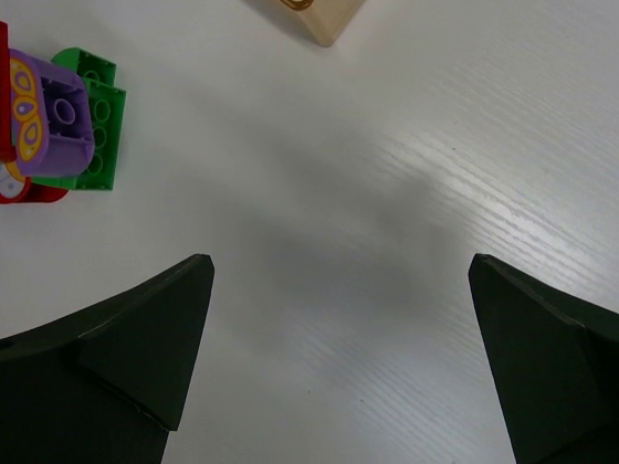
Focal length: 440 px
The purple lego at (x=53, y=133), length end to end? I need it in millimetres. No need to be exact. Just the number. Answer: 57
